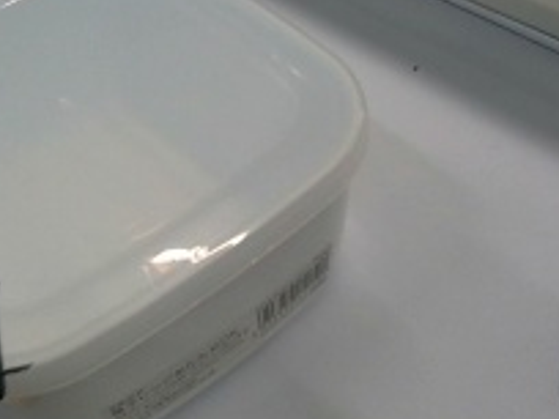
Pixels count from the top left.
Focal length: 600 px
| estimated depth of pixel (538, 132) | 22 centimeters. |
| pixel (343, 327) depth estimate | 18 centimeters. |
| pixel (527, 201) depth value | 20 centimeters. |
